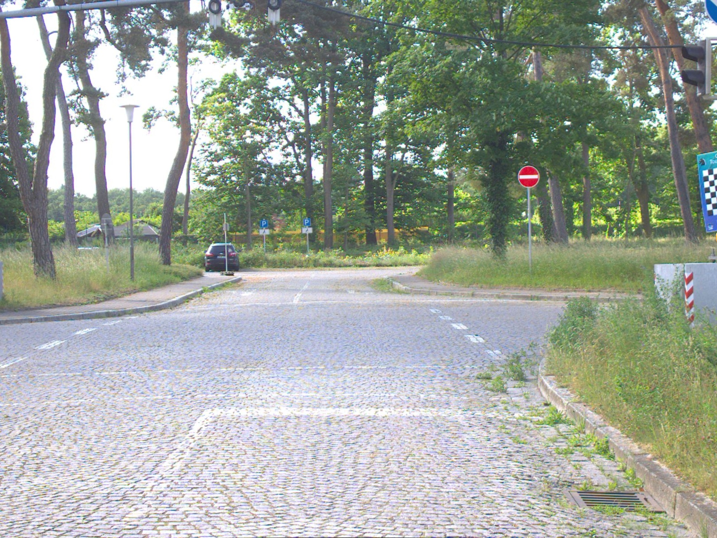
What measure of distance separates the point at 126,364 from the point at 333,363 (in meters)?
2.64

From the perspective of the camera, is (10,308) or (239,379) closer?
(239,379)

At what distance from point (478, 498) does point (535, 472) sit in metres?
1.27

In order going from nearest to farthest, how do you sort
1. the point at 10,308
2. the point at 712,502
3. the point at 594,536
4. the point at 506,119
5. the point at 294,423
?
the point at 594,536 < the point at 712,502 < the point at 294,423 < the point at 10,308 < the point at 506,119

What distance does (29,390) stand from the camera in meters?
16.1

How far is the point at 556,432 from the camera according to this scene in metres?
12.5

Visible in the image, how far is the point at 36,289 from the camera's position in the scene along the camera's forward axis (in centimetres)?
3877

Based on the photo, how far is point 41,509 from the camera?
340 inches

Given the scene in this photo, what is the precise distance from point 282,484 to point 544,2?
127ft

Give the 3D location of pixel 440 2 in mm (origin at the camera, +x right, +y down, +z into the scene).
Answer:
(2404, -7716, 44834)

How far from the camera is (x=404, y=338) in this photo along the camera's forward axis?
22.8 metres

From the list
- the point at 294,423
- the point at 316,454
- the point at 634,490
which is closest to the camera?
the point at 634,490

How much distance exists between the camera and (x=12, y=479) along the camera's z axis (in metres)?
9.89

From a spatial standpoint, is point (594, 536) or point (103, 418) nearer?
point (594, 536)

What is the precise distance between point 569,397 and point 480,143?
1391 inches

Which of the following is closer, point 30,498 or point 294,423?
point 30,498

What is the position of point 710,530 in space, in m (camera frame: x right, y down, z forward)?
(1.87, 1.38, 8.20)

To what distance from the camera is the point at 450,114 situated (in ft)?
155

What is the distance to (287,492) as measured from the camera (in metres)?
9.18

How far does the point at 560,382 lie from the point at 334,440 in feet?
13.2

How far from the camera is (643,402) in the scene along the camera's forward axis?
39.2 feet

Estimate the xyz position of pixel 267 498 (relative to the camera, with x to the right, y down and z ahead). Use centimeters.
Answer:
(-53, 133, 893)

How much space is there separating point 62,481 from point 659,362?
17.6ft
